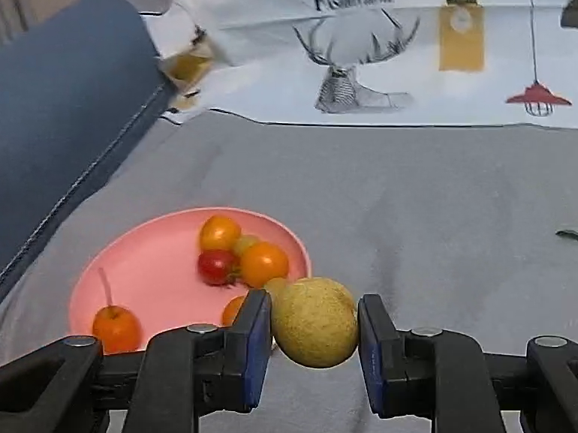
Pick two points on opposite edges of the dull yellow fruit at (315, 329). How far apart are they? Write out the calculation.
Actual span ≈ 2.2 cm
Opposite edges: (315, 278), (315, 367)
Span in pixels = 367 − 278 = 89 px
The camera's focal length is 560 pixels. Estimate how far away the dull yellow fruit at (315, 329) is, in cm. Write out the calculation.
Distance = focal length × actual span / span in pixels = 560 × 2.2 / 89 = 13.8 cm
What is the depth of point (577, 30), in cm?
68.4
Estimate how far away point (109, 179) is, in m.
0.623
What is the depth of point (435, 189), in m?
0.535
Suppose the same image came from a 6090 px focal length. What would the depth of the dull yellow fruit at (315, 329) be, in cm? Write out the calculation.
Distance = focal length × actual span / span in pixels = 6090 × 2.2 / 89 = 150.5 cm
